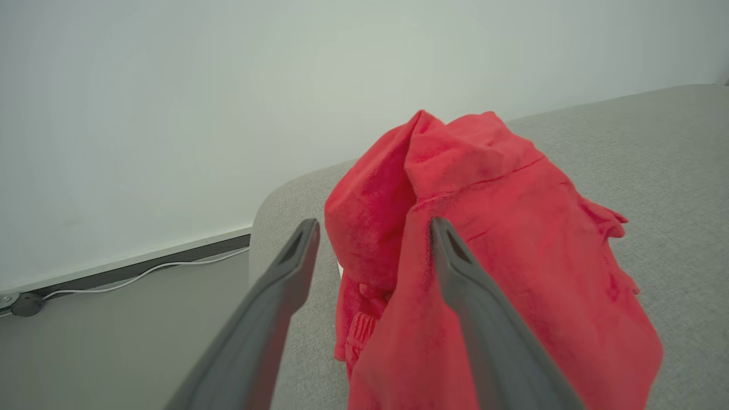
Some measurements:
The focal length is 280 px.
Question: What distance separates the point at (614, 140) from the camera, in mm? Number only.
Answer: 347

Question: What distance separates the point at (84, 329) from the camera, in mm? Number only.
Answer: 612

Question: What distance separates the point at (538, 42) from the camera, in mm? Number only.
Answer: 654

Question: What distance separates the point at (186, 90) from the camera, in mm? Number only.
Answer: 519

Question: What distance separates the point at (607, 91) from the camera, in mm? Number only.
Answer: 798

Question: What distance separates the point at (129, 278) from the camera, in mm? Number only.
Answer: 716

